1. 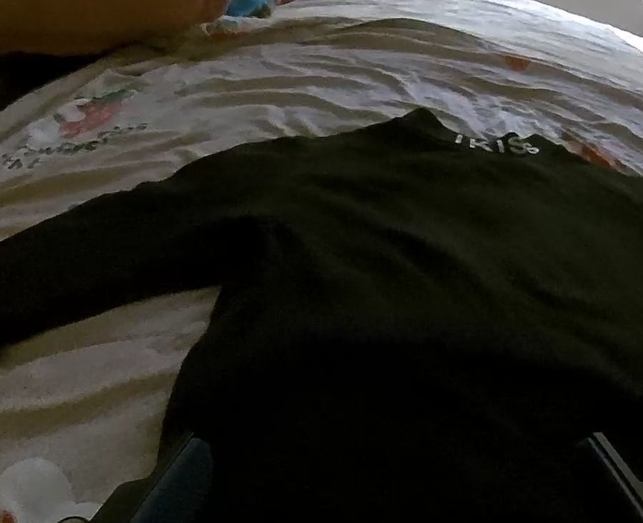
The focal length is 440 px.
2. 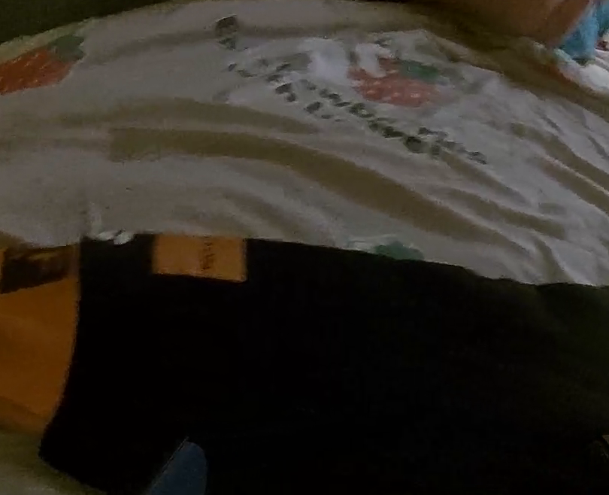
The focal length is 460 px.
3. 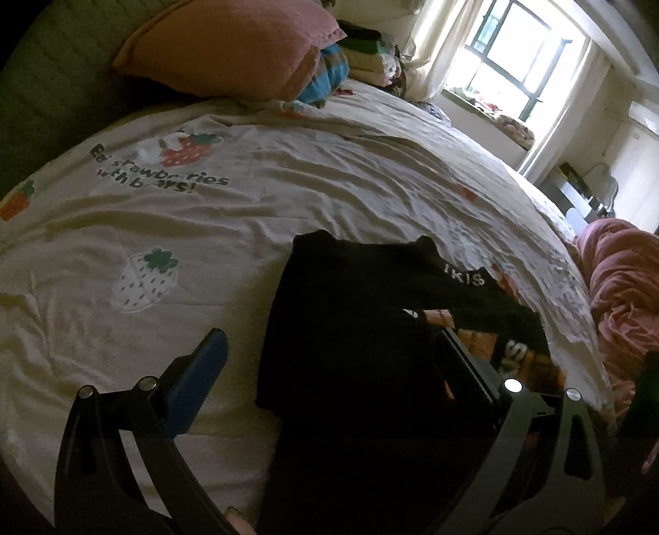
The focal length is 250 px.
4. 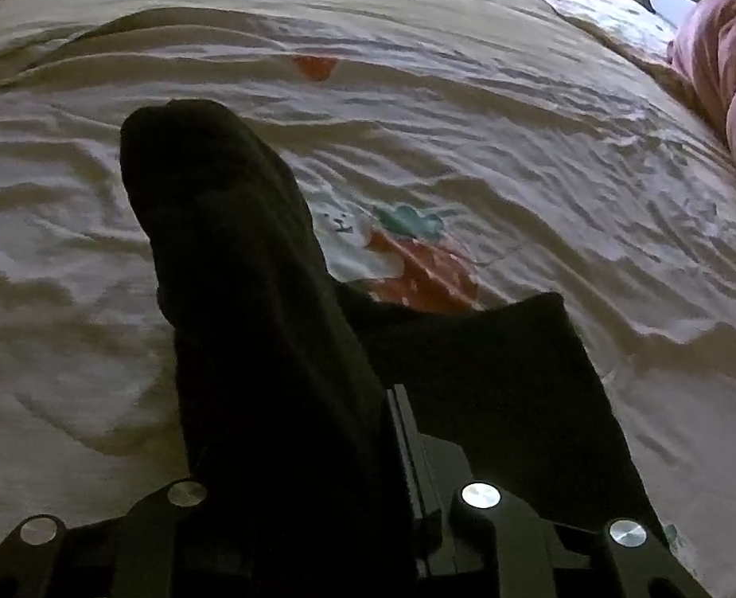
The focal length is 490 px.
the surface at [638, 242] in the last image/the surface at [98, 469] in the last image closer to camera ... surface at [98, 469] in the last image
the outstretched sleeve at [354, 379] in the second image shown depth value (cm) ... 18
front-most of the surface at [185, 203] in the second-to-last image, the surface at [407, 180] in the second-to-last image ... surface at [185, 203] in the second-to-last image
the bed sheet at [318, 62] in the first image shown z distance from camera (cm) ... 55
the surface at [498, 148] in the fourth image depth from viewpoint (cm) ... 45
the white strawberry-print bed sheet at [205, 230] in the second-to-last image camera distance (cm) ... 24
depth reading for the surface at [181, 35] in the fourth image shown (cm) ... 43
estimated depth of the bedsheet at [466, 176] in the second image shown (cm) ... 31
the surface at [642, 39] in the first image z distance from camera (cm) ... 125
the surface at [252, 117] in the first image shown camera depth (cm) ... 43
